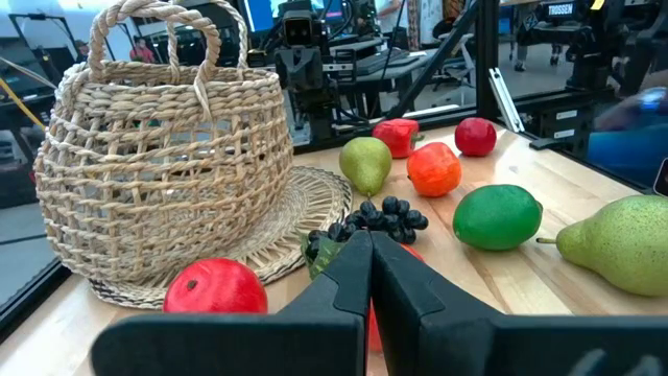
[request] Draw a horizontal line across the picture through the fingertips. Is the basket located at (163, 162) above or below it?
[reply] In the picture, the basket located at (163, 162) is above the fingertips.
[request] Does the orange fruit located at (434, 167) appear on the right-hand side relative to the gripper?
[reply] Yes.
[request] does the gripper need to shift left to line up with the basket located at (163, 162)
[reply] Yes.
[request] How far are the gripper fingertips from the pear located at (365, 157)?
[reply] The gap is 39.4cm.
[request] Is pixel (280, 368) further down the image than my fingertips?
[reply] Yes.
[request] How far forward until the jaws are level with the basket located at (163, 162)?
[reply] That'd be 22.1cm.
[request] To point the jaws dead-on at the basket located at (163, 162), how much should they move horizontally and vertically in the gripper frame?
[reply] It's 18.0cm left and 3.0cm down.
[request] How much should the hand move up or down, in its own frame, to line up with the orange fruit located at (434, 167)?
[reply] Move 6.4cm down.
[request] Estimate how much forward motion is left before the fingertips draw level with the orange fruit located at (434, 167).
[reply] 31.9cm along the approach axis.
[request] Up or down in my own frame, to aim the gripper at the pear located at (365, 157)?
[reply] Move down.
